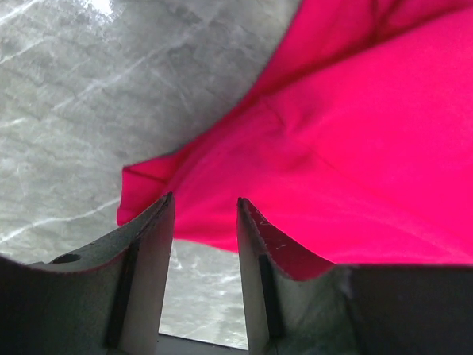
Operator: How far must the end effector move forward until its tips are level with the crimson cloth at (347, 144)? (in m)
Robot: 0.038 m
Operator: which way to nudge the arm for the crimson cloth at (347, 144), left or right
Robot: right
